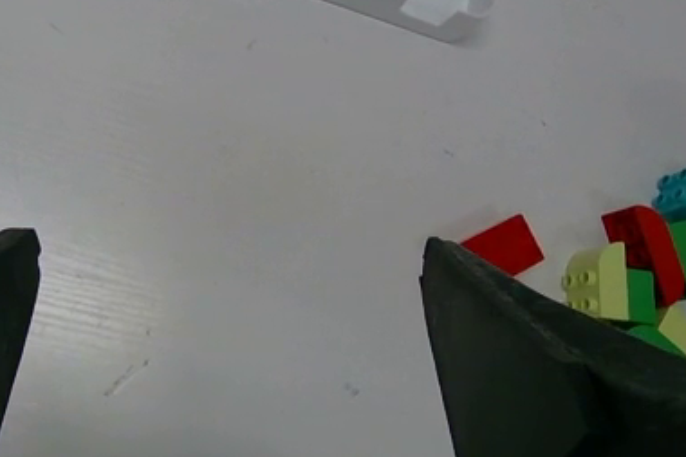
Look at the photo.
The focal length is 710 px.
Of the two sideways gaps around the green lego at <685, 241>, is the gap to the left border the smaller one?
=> no
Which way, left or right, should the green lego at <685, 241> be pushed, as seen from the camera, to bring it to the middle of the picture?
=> left
